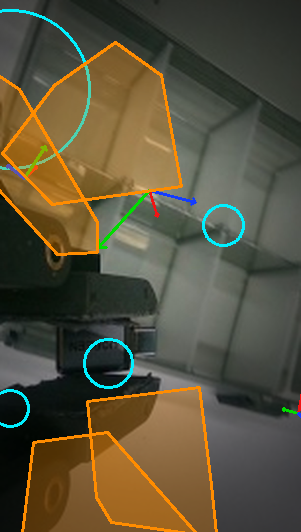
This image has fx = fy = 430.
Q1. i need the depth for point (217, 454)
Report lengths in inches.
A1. 9.1 inches

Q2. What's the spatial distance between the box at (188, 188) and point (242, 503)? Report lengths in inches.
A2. 7.1 inches

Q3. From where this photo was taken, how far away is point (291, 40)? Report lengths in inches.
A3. 10.7 inches

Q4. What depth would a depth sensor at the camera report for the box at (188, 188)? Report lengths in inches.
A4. 9.1 inches

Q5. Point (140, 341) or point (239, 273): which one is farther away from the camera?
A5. point (239, 273)

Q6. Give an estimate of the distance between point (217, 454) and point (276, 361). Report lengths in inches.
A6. 2.8 inches

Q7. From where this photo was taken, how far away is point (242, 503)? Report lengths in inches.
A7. 9.2 inches

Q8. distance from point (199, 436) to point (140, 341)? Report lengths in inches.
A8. 5.6 inches

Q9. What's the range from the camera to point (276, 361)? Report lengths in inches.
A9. 7.9 inches

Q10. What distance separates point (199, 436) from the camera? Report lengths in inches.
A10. 8.9 inches

